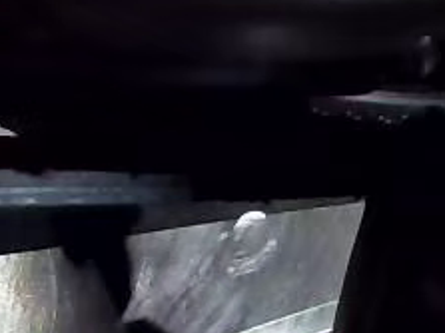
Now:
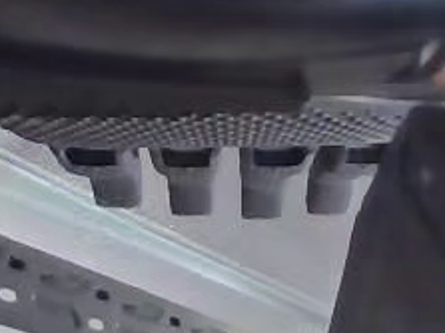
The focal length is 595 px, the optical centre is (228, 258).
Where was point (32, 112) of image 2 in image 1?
on the gripper
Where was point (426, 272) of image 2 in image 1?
moved
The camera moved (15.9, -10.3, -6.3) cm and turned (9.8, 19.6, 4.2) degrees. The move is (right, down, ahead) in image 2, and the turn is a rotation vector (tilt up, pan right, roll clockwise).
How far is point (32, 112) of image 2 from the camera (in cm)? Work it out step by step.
Match in image 1: it moves with the camera, so can't triangulate
Depth ~ 7.2 cm
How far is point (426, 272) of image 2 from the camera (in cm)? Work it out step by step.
Match in image 1: it moved, so can't triangulate
Depth ~ 5.5 cm
